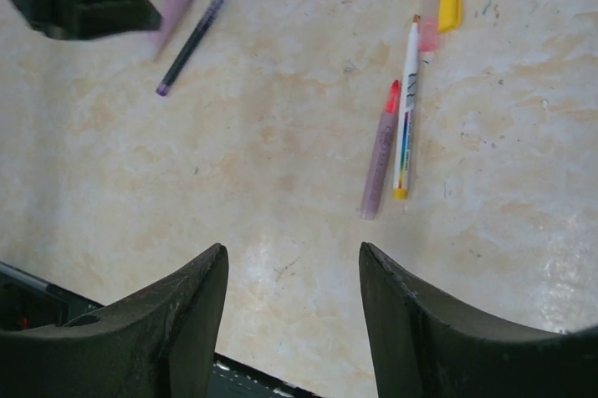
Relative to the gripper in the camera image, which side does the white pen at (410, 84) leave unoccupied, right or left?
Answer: Left
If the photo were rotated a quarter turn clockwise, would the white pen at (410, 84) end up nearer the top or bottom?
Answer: Bottom
